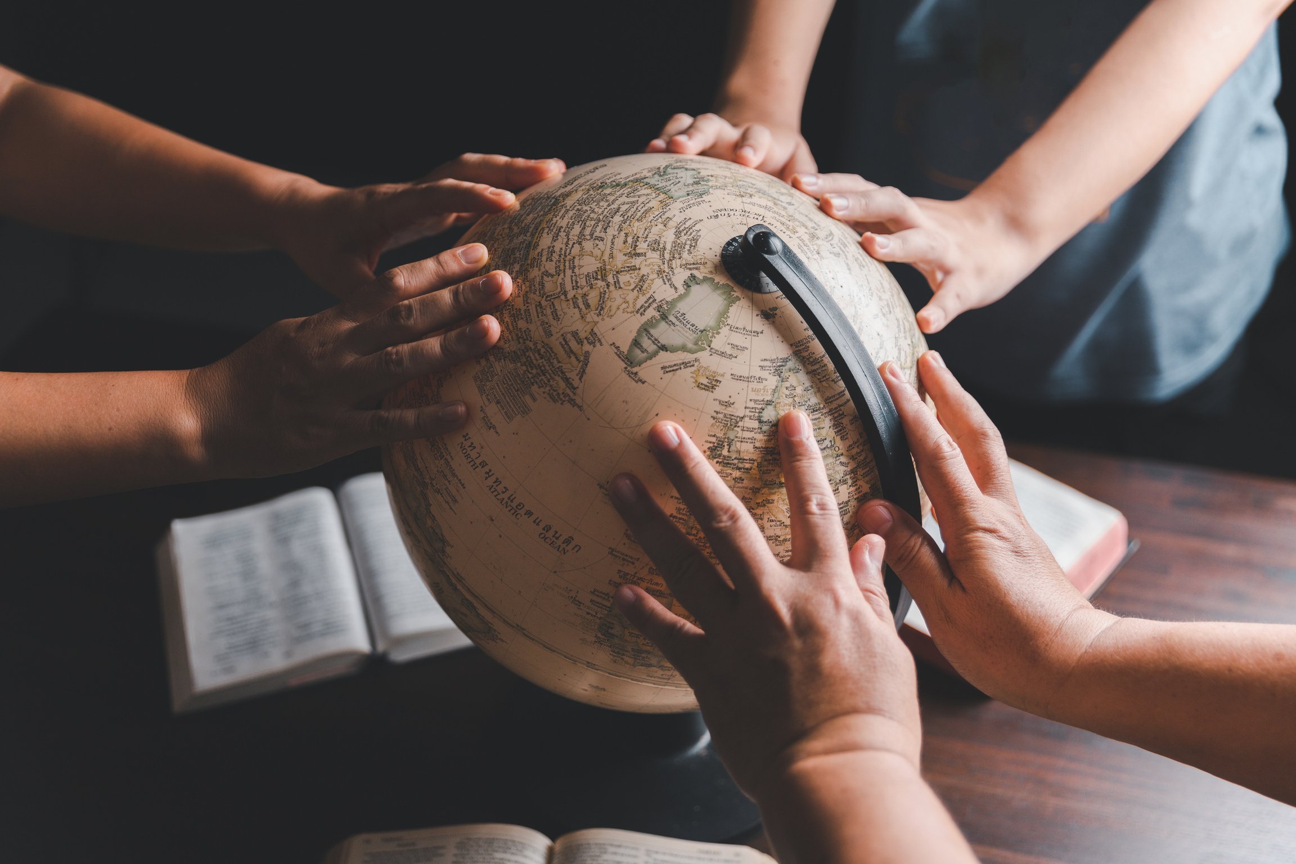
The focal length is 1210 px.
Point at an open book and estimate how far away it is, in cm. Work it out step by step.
Pixel: (291, 595)
Opposite edges: (163, 618), (415, 571)
Size in the image = √((415 − 163)² + (618 − 571)²) = 256 px
True size ≈ 18.6 cm
Distance = focal length × true size / size in the image = 1210 × 18.6 / 256 = 87.9 cm
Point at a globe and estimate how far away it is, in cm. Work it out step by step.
Pixel: (602, 395)
Opposite edges: (473, 640), (777, 181)
Size in the image = √((777 − 473)² + (640 − 181)²) = 551 px
True size ≈ 28.5 cm
Distance = focal length × true size / size in the image = 1210 × 28.5 / 551 = 62.6 cm
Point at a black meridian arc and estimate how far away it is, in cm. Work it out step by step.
Pixel: (845, 356)
Opposite edges: (760, 224), (911, 601)
Size in the image = √((911 − 760)² + (601 − 224)²) = 406 px
True size ≈ 20.7 cm
Distance = focal length × true size / size in the image = 1210 × 20.7 / 406 = 61.7 cm
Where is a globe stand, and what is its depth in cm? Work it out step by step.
Pixel: (622, 771)
Opposite edges: (511, 742), (757, 810)
Size in the image = √((757 − 511)² + (810 − 742)²) = 255 px
True size ≈ 16.5 cm
Distance = focal length × true size / size in the image = 1210 × 16.5 / 255 = 78.3 cm
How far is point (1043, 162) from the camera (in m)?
0.893
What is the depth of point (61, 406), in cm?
70.9
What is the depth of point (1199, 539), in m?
0.954
